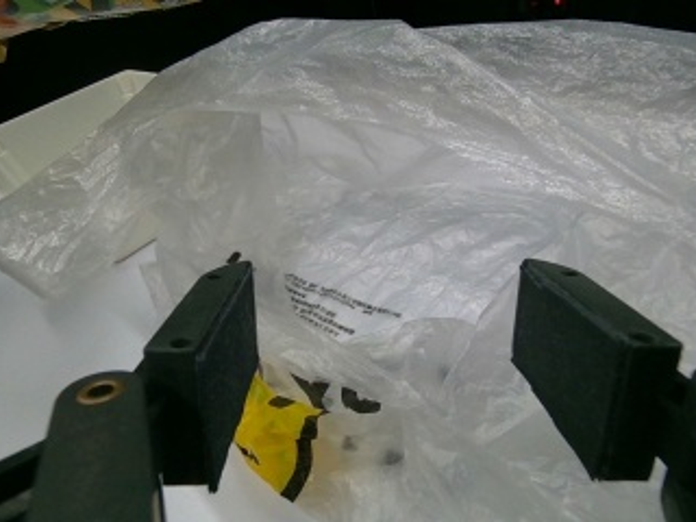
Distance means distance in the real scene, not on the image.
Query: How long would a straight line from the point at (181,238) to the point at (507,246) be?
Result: About 19.2 cm apart.
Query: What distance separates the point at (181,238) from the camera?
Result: It's about 26.8 cm away.
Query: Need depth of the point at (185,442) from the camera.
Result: Roughly 7.1 cm from the viewpoint.
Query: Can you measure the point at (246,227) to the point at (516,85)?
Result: Estimated: 18.6 cm.
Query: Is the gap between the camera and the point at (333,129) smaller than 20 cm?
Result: no
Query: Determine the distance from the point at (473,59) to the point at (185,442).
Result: Close to 14.7 cm.
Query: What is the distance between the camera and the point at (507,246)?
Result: Roughly 28.7 cm from the viewpoint.
